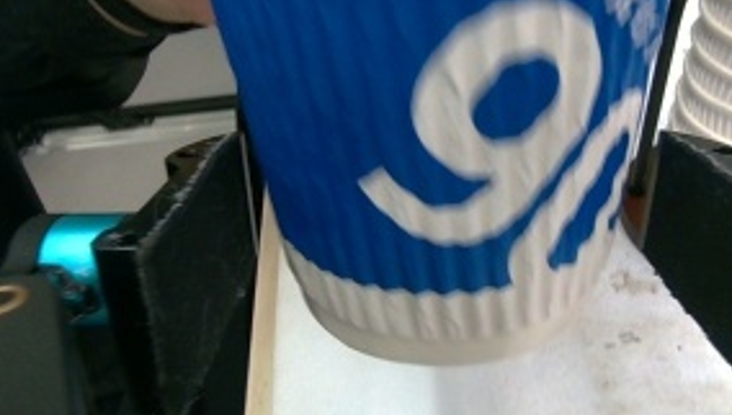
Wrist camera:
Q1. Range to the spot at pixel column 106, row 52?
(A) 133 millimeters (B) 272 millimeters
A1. (B) 272 millimeters

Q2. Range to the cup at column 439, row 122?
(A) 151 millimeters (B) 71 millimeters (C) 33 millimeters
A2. (B) 71 millimeters

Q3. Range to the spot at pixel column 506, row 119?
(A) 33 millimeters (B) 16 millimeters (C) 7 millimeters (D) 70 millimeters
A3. (D) 70 millimeters

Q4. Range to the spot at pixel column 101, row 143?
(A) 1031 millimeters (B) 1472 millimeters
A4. (B) 1472 millimeters

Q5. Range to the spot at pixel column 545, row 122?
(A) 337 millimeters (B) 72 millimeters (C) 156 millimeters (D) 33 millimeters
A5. (B) 72 millimeters

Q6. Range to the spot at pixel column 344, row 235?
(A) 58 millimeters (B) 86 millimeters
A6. (B) 86 millimeters

